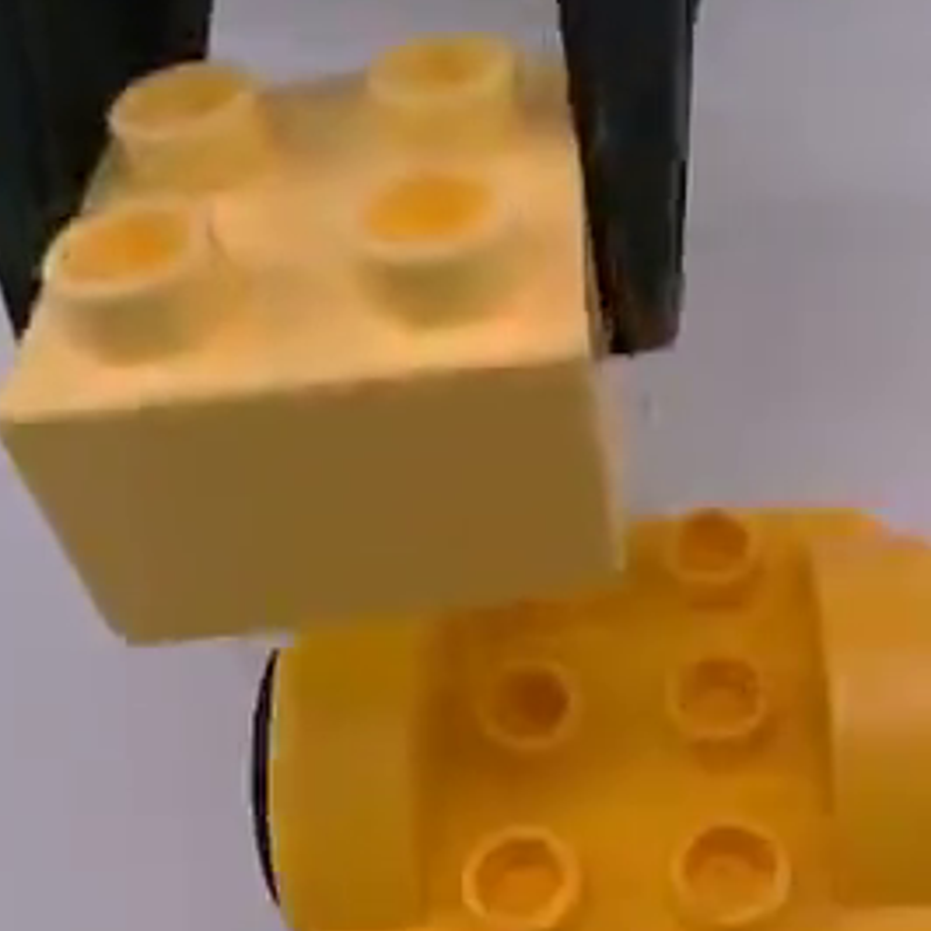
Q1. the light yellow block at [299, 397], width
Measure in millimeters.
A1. Best guess: 32 millimeters.

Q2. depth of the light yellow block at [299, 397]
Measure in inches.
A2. The camera is 2.8 inches from the light yellow block at [299, 397].

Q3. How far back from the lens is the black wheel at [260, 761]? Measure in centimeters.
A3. About 11.2 centimeters.

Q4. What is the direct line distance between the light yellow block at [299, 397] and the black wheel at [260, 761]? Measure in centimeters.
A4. About 4.8 centimeters, straight-line.

